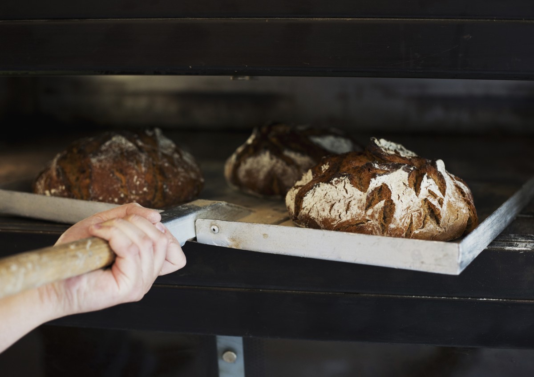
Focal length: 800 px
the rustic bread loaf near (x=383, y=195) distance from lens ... 37.4 inches.
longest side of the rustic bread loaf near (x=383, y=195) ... 8.7 inches.
